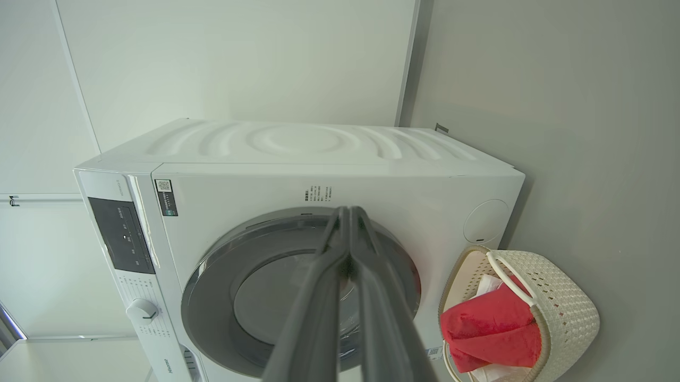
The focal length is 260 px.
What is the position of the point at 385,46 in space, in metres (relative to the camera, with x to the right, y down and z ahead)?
(0.143, -0.433, 0.786)

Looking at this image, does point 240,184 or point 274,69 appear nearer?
point 240,184

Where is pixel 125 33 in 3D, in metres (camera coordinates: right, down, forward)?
(-0.550, -0.405, 0.653)

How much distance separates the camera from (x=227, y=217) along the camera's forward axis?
0.308 meters

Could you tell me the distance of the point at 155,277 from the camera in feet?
1.189

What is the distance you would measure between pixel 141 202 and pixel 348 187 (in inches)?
9.88

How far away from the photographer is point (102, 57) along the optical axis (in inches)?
26.34

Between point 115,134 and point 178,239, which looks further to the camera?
point 115,134

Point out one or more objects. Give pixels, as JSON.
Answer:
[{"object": "cream basket", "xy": [563, 308]}, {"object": "white washing machine", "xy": [318, 154]}, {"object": "red clothes", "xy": [488, 329]}]

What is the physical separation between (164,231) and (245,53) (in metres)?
0.605

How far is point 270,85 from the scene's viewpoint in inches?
31.08

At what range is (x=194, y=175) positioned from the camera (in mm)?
297

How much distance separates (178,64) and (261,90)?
0.753ft

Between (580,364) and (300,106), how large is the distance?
81.9 cm

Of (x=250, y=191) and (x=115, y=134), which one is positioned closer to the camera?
(x=250, y=191)

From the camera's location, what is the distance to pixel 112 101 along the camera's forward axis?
724 millimetres

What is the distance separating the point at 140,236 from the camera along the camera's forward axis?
332 millimetres

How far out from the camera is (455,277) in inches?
15.95
